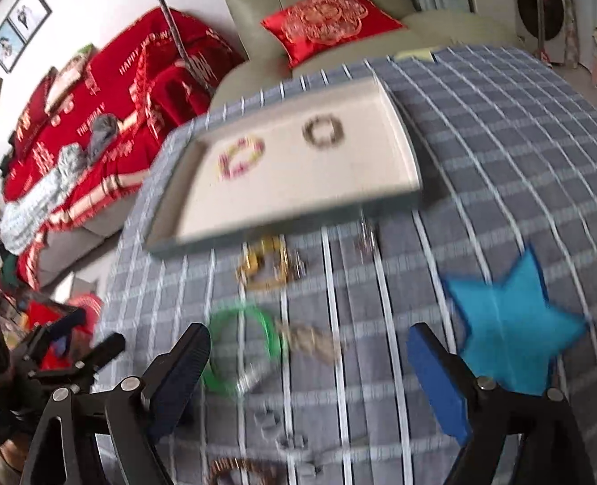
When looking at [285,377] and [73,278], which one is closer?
[285,377]

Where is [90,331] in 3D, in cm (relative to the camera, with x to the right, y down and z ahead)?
(-60.6, 25.0, 59.9)

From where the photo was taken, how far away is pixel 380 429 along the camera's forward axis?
0.455ft

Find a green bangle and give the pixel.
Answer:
(242, 356)

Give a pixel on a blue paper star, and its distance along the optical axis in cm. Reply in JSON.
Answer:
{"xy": [511, 321], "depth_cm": 13.8}

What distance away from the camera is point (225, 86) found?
0.74m

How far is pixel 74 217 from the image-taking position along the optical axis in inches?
43.00

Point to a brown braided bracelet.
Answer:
(323, 129)

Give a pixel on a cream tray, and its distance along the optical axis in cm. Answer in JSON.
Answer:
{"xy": [400, 174], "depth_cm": 23.6}

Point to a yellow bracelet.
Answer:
(265, 265)

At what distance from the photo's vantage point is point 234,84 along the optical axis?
0.71 m

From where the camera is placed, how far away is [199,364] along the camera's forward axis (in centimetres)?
9.6

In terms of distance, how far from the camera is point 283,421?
0.16 meters

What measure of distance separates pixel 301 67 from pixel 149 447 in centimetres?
89.4

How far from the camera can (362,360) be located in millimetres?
169

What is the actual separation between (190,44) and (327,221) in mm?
1386

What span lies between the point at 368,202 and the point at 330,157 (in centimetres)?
10.4

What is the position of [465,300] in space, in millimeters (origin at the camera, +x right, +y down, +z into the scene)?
(114, 39, 160)

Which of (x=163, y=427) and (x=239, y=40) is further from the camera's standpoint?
(x=239, y=40)

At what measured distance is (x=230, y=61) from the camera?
47.19 inches

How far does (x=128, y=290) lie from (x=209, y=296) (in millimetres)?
152

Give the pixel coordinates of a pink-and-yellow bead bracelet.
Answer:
(242, 157)

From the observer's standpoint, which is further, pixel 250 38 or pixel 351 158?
pixel 250 38
